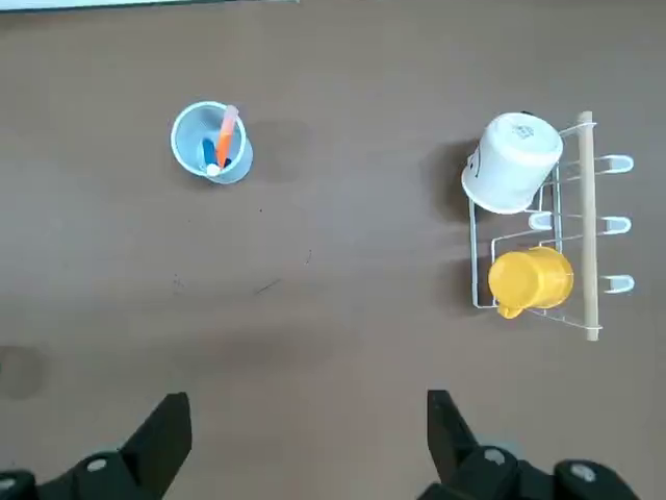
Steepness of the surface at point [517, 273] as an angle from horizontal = 50 degrees
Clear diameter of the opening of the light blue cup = 8 cm
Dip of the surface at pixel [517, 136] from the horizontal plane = 33 degrees
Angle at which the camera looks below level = 87 degrees
